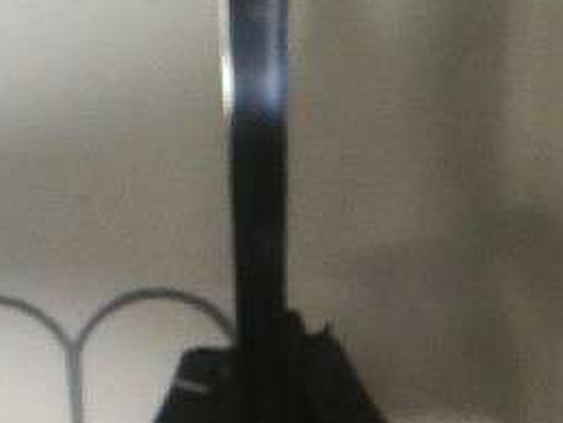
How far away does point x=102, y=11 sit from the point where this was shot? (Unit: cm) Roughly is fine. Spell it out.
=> twelve centimetres
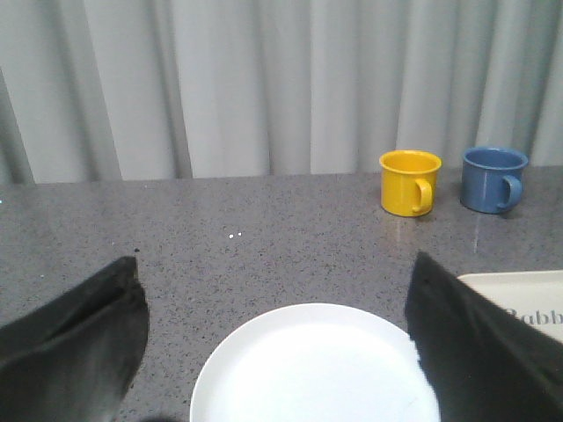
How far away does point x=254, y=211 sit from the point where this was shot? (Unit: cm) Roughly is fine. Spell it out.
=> sixty-one centimetres
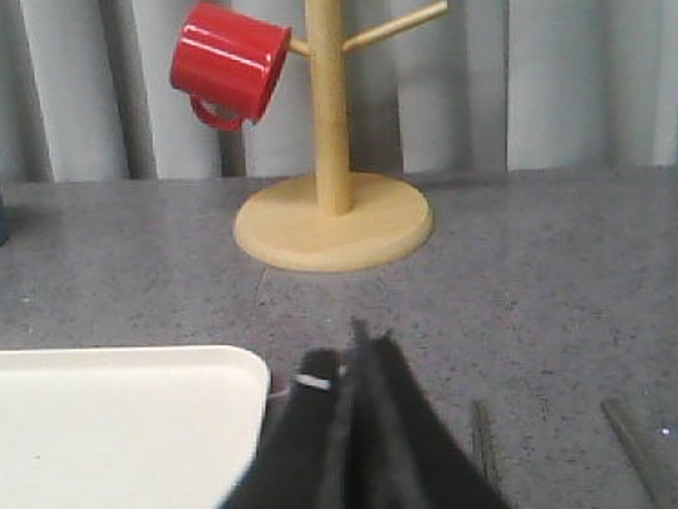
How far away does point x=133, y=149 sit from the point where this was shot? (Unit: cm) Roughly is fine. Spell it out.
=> eighty centimetres
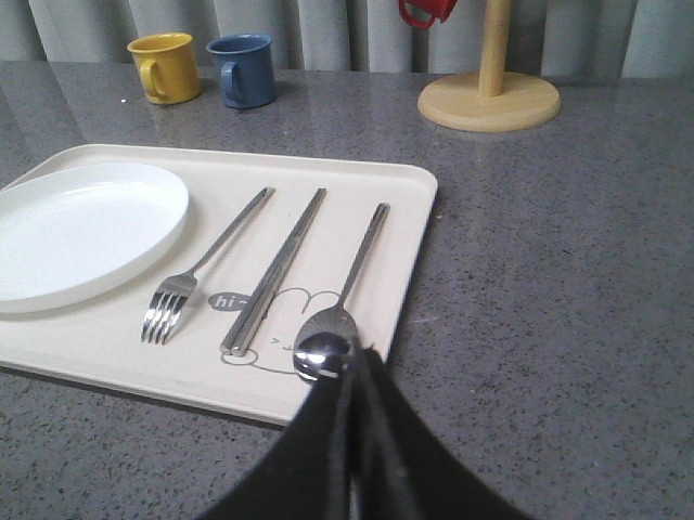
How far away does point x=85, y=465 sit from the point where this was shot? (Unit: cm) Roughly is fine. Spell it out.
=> twenty-six centimetres
